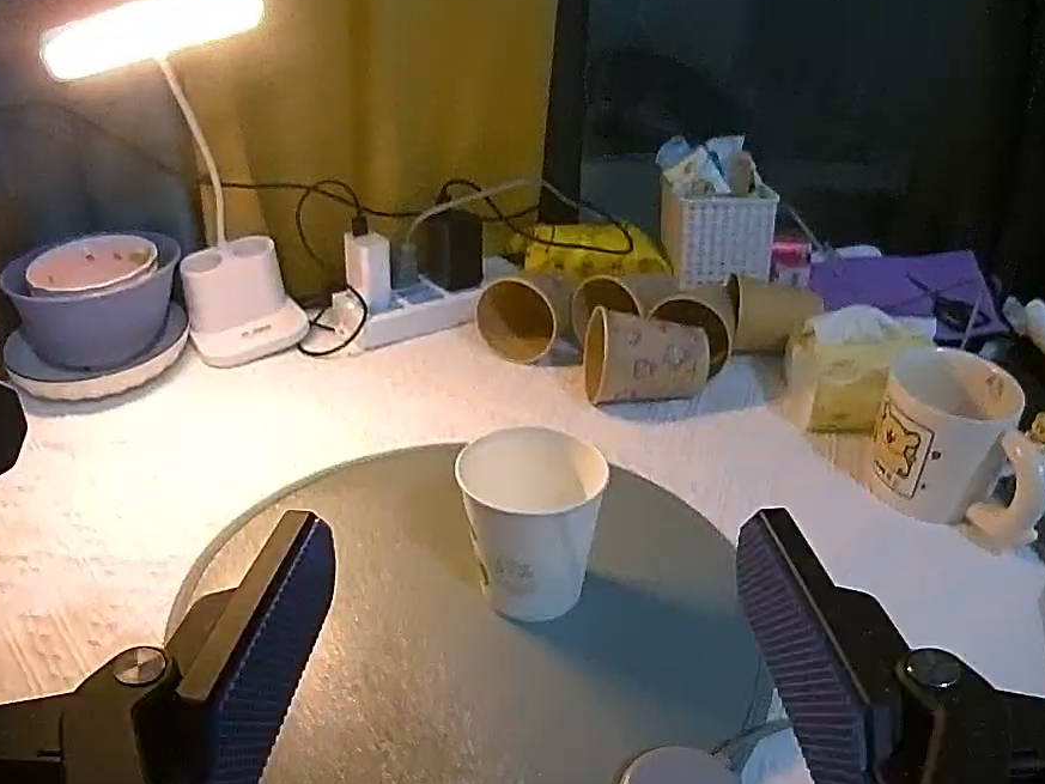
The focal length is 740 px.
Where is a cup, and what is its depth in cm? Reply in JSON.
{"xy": [528, 484], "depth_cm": 37.7}
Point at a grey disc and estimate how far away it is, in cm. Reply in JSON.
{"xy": [448, 754], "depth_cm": 28.2}
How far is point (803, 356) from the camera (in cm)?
53.1
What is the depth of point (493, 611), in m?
0.36
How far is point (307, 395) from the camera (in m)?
0.56
